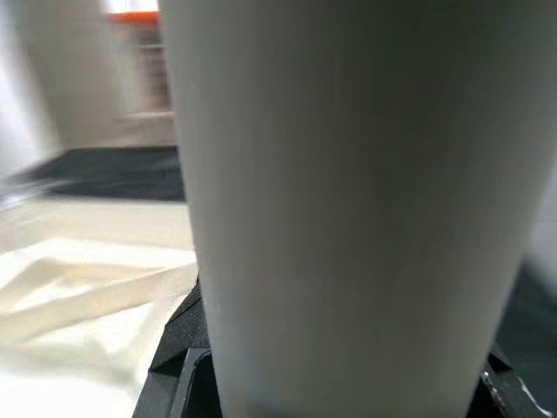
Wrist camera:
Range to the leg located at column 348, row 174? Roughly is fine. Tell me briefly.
The camera is 2in from the leg located at column 348, row 174.
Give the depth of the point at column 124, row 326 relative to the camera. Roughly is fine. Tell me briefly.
About 11in from the camera.
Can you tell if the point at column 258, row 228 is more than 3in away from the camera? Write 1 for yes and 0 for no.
0
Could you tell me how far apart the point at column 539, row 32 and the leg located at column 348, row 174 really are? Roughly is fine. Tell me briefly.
Somewhere around 1in.
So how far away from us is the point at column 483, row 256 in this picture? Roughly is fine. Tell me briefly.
2in.
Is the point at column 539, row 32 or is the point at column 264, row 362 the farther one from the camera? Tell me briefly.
The farther one is the point at column 264, row 362.
